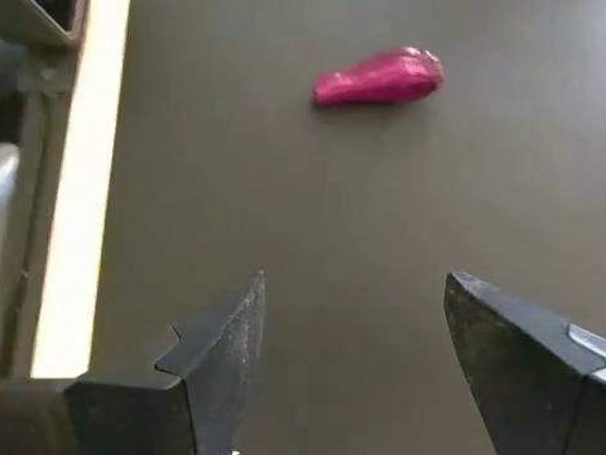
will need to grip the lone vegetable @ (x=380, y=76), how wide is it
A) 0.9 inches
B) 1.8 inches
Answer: A) 0.9 inches
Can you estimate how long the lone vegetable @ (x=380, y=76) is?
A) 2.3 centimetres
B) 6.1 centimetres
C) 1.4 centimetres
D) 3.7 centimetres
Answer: B) 6.1 centimetres
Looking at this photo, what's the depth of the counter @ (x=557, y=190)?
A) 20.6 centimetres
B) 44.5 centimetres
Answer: A) 20.6 centimetres
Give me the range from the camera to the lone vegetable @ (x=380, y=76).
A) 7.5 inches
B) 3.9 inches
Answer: A) 7.5 inches
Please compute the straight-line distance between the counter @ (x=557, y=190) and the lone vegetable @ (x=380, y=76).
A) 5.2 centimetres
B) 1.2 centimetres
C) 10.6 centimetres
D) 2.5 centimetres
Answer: C) 10.6 centimetres
